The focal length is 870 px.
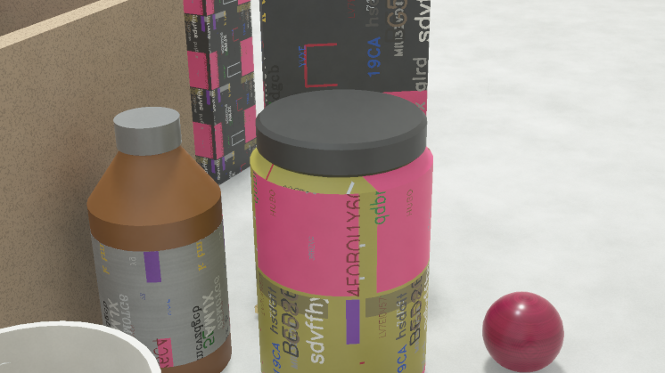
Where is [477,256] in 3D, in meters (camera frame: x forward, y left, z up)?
(0.547, -0.091, -0.044)

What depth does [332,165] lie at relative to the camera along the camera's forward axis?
35.3 cm

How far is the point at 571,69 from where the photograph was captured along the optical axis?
3.003ft

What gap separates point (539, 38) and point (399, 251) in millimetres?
723

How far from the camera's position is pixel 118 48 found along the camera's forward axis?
449mm

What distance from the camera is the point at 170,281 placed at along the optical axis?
401 mm

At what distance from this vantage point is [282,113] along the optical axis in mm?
385

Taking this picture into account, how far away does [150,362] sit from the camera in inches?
11.76

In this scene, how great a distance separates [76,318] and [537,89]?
0.553m

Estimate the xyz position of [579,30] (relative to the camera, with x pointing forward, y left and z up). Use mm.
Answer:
(1066, -302, 190)

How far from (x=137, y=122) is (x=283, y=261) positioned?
0.304ft

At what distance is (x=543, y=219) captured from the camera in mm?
594

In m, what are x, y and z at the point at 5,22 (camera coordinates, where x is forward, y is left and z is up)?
(0.538, 0.203, 0.102)

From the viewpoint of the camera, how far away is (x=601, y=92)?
33.31 inches

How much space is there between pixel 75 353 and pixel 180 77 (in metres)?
0.228

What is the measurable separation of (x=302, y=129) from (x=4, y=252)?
0.474 feet

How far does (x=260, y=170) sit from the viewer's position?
0.374 meters
